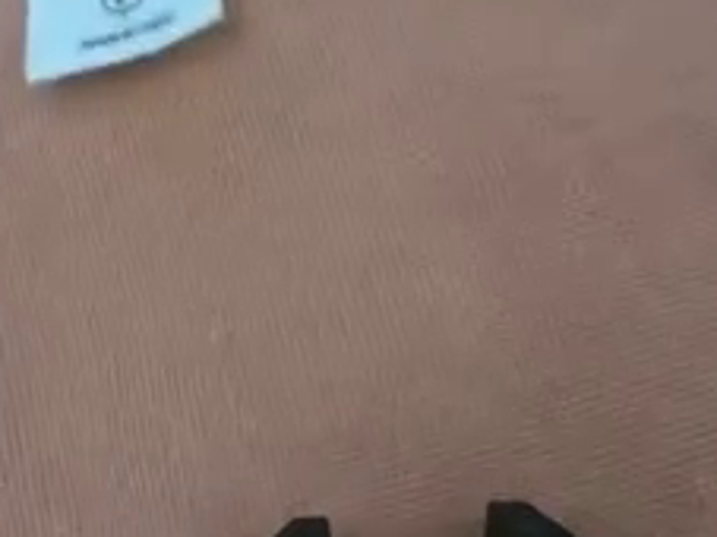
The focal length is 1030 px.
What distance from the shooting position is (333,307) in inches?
4.84

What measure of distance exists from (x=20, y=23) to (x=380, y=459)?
0.081 metres

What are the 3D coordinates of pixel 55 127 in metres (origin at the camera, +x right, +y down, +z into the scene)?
(-0.041, -0.019, 0.140)

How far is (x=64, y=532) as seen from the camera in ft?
0.389

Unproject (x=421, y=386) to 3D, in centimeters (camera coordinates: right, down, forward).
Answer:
(0.7, 1.4, 11.8)

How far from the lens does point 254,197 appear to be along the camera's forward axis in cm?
13.1

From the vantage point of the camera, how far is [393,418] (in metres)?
0.117

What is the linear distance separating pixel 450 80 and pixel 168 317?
46 millimetres

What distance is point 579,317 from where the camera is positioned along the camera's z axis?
0.384 ft

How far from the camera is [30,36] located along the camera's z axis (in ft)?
0.470

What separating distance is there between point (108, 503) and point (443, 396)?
0.042 m

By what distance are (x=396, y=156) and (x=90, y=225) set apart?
0.041 meters

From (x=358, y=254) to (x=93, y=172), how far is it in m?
0.039

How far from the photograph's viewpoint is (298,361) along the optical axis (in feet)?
0.399

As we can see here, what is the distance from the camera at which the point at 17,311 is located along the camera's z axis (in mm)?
131

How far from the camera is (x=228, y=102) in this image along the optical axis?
0.447 ft

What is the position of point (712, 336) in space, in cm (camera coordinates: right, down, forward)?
(3.9, 0.8, 11.4)

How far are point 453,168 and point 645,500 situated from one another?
0.045 metres
